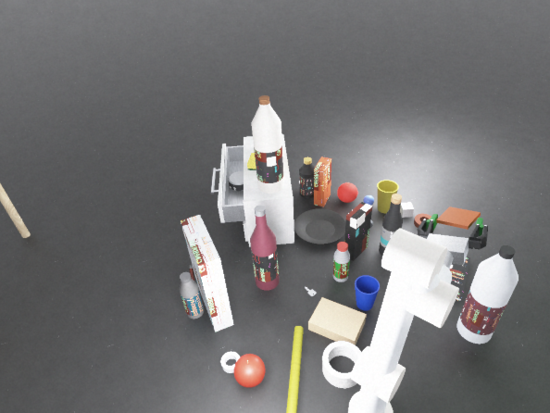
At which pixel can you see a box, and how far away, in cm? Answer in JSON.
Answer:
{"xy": [207, 271], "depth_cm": 102.7}

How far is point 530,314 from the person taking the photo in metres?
1.167

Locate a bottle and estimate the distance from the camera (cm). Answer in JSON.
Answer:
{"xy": [341, 262], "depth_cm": 123.8}

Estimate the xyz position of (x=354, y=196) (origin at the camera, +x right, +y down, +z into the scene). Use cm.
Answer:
(29.8, -3.7, 155.5)

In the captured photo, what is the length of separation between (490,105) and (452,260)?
1.658 meters

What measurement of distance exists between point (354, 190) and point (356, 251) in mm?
298

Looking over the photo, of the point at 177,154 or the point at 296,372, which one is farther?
the point at 177,154

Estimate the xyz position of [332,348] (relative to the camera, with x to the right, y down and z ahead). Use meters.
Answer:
(0.149, 0.367, 1.067)

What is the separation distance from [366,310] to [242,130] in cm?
120.2

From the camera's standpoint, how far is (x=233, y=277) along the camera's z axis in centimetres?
133.4

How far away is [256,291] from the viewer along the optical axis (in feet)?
4.215

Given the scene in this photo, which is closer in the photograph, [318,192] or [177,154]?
[318,192]

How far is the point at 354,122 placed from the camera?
81.86 inches

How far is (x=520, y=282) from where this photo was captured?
4.112 feet

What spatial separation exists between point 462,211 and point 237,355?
67.3cm

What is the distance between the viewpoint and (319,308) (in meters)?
1.174

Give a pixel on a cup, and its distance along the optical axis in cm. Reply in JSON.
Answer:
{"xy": [385, 195], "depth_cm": 147.2}

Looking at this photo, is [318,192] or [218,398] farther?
[318,192]

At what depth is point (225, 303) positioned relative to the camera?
1124 mm

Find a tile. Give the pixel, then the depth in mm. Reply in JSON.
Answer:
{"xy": [458, 218], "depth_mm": 938}

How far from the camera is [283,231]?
140.3 centimetres
